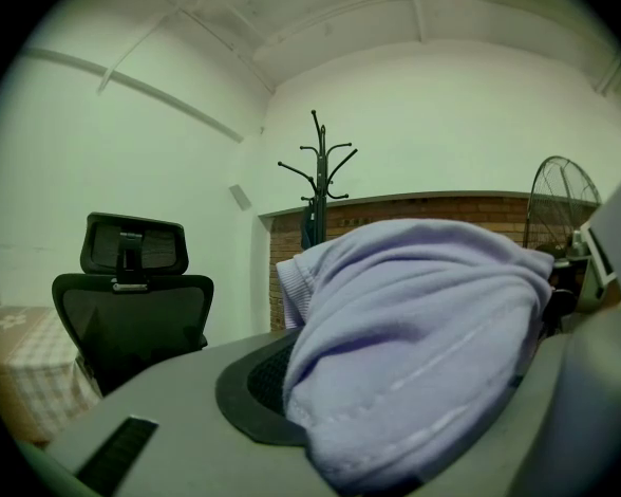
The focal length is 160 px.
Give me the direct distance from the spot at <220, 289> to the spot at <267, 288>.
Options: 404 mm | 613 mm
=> 404 mm
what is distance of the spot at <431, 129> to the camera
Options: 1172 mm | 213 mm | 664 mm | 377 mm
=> 664 mm
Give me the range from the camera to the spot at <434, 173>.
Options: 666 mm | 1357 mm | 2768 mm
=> 666 mm
